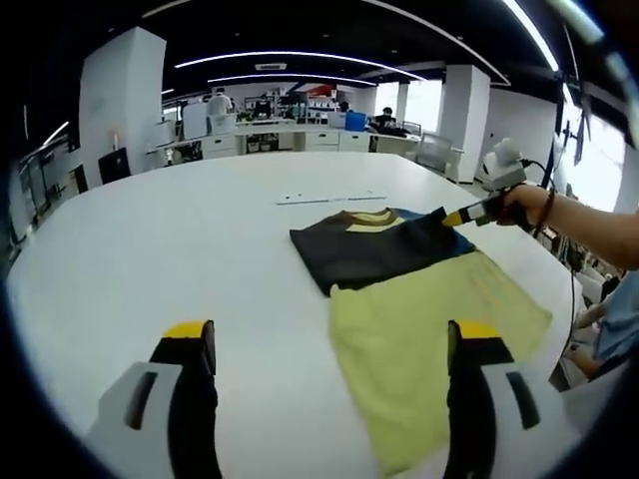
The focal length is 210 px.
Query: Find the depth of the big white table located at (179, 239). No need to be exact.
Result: 349 millimeters
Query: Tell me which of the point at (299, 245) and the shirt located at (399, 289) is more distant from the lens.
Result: the point at (299, 245)
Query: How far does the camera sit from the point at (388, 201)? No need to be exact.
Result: 537 millimeters
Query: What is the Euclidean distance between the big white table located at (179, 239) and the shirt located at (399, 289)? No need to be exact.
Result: 413 millimeters
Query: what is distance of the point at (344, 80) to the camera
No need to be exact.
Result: 5338 millimeters
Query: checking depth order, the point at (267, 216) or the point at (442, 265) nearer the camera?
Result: the point at (442, 265)
